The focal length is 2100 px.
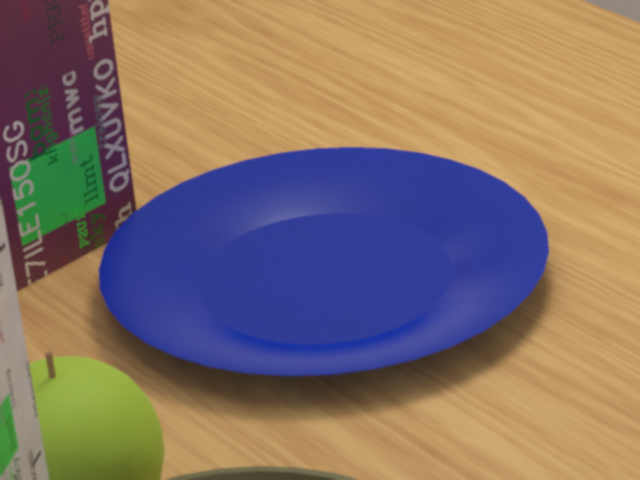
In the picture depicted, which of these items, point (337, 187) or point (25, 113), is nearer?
point (25, 113)

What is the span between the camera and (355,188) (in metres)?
0.969

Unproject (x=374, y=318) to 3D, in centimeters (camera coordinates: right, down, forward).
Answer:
(2.3, 3.3, 88.0)

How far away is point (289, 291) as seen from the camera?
0.904 metres

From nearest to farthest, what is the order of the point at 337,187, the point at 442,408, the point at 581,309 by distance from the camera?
the point at 442,408 < the point at 581,309 < the point at 337,187

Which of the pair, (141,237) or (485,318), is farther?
(141,237)

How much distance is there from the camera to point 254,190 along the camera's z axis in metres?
0.971

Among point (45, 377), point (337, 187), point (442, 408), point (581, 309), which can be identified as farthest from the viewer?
point (337, 187)

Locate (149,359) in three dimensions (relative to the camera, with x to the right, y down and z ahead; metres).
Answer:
(-0.071, 0.050, 0.873)

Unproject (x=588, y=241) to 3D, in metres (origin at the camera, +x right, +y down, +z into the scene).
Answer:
(0.119, 0.001, 0.930)

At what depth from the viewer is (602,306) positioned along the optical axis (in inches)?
34.74

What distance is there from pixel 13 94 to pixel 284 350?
162mm

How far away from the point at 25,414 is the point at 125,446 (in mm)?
54

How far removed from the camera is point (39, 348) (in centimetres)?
88.7

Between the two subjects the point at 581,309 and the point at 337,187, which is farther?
the point at 337,187

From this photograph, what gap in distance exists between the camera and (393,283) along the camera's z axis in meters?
0.904

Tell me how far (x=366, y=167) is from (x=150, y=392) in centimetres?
18.2

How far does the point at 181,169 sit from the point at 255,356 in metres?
0.196

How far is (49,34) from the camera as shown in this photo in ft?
2.945

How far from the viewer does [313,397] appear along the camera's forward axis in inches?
33.06

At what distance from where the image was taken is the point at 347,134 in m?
1.038

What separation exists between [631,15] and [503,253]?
6.999 feet
